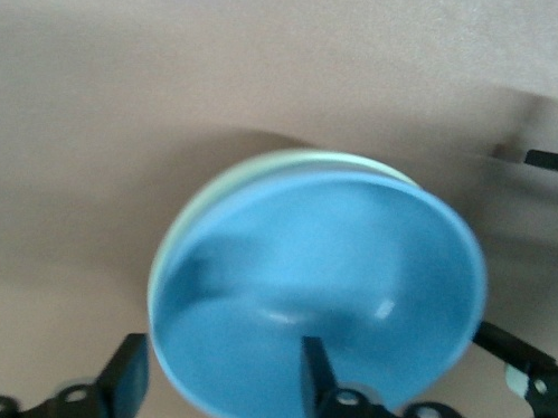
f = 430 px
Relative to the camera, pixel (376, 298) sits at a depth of 237 mm.
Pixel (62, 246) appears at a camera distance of 235 mm.
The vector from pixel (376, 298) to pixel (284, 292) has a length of 49 mm.
